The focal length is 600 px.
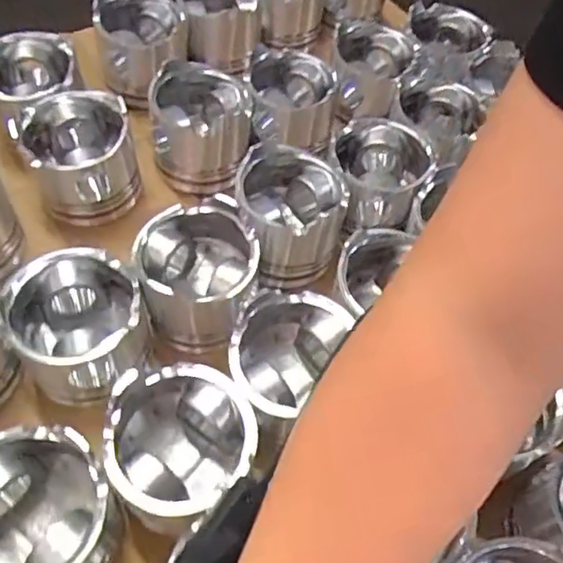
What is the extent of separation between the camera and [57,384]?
17.33 inches

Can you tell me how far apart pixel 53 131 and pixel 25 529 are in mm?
336

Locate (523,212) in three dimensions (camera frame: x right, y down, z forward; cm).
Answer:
(8.3, -2.4, 20.6)

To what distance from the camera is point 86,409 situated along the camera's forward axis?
1.447 feet

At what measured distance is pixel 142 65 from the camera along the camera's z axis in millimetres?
620

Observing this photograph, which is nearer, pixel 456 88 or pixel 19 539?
pixel 19 539

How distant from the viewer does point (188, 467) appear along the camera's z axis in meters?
0.406

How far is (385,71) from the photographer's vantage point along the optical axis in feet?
2.182

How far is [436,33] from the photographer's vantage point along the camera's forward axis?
2.228 feet

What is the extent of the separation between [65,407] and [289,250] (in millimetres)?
207

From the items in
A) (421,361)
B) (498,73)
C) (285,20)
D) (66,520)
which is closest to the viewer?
(421,361)

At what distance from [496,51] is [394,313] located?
19.55 inches

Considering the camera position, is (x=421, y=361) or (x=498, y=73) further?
(x=498, y=73)

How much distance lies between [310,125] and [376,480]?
40.4 cm

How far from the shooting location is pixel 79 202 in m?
0.523

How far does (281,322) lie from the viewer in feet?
1.479

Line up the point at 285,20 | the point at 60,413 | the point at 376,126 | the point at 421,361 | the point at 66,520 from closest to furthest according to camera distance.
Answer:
the point at 421,361
the point at 66,520
the point at 60,413
the point at 376,126
the point at 285,20

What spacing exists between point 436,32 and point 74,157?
1.404ft

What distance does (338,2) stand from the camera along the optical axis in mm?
728

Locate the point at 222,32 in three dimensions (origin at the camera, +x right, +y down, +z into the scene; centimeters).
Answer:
(-6.3, -26.7, 64.0)

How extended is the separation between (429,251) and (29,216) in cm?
44.2

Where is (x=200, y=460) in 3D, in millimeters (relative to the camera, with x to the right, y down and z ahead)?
(-55, 123, 409)

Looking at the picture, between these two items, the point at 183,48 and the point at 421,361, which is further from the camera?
the point at 183,48
